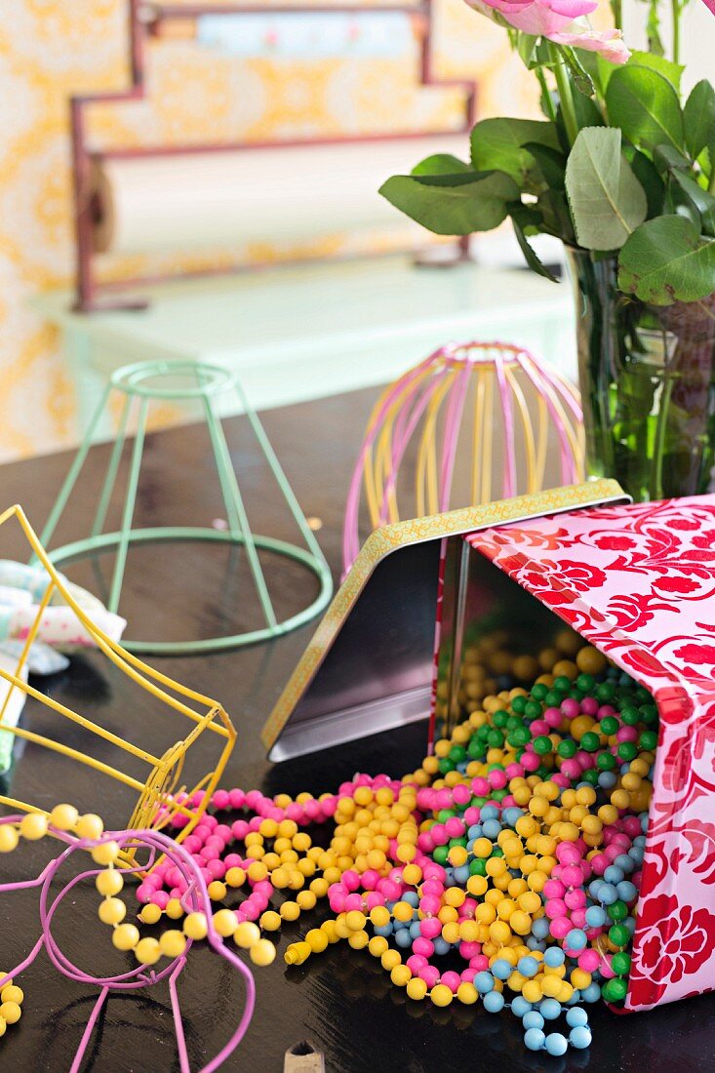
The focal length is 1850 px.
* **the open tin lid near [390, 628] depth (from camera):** 90 cm
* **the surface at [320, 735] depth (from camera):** 92 cm
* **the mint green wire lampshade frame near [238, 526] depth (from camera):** 117 cm
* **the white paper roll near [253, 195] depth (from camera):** 202 cm
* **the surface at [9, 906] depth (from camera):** 83 cm
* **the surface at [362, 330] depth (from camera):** 194 cm
